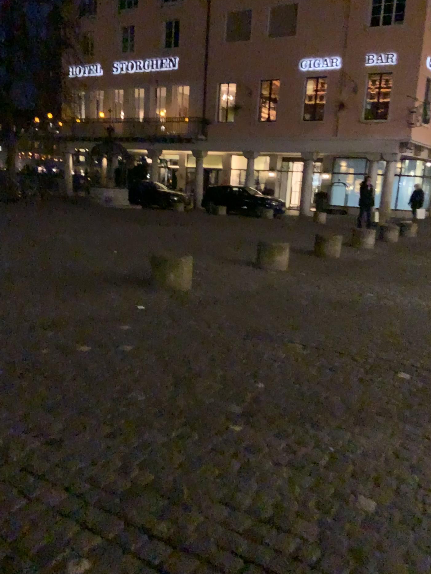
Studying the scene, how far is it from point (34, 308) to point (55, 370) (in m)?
1.63

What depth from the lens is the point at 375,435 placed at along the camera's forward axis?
257cm

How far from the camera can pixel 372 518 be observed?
192 centimetres

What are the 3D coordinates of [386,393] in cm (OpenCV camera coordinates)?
(108, 68, 311)

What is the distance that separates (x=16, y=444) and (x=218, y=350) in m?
1.78

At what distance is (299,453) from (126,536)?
934 mm

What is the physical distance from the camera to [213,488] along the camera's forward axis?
81.1 inches

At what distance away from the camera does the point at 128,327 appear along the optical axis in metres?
4.32

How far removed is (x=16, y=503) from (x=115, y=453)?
491 mm

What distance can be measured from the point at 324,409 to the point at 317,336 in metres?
1.48

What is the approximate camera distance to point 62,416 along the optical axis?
8.63 ft

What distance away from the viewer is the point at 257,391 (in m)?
3.05

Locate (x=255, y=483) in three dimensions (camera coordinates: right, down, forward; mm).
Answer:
(170, 837, 2101)

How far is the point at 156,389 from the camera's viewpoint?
3.03 m

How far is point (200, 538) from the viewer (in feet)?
5.77

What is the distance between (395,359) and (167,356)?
1.74 meters

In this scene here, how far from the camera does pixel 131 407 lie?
2.76m

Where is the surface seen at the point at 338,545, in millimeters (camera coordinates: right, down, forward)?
(437, 921, 1761)
